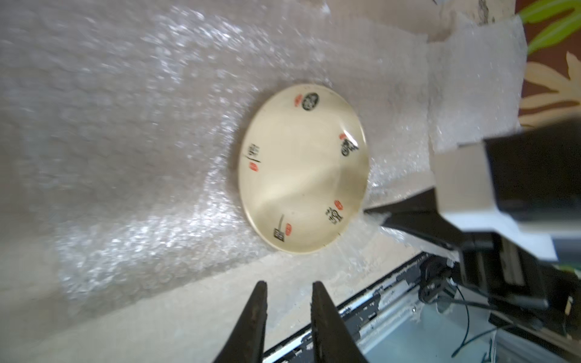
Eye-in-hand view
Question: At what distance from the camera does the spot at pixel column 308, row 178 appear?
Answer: About 215 millimetres.

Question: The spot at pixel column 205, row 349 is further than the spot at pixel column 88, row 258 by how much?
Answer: About 47 millimetres.

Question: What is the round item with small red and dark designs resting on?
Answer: Bubble wrap on a table

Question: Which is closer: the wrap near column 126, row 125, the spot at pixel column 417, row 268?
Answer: The wrap near column 126, row 125.

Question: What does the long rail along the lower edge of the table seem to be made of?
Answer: It seems to be made of metal.

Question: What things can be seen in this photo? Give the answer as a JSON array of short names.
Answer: ["cream plate with red and dark designs", "bubble wrap", "light tabletop", "black gripper fingers", "black and white robot arm part", "silver rail", "cables", "patterned fabric"]

